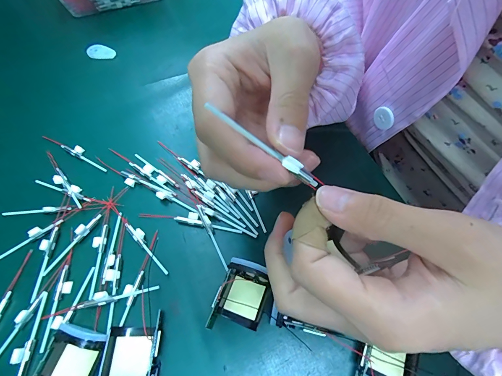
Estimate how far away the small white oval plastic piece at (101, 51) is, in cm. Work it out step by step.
Edges: (86, 52), (116, 52)
Physical size: about 3.9 cm
Size in pixels = 116 - 86 = 30 px
Focal length: about 280 px
Distance = focal length * physical size / size in pixels = 280 * 3.9 / 30 = 36.4 cm
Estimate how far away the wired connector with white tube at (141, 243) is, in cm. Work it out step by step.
Edges: (112, 208), (168, 275)
Physical size: about 7.2 cm
Size in pixels = sqrt((168 - 112)^2 + (275 - 208)^2) = 87 px
Distance = focal length * physical size / size in pixels = 280 * 7.2 / 87 = 23.2 cm
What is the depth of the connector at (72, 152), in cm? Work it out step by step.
Edges: (41, 136), (106, 169)
Physical size: about 7.3 cm
Size in pixels = sqrt((106 - 41)^2 + (169 - 136)^2) = 73 px
Distance = focal length * physical size / size in pixels = 280 * 7.3 / 73 = 28.0 cm
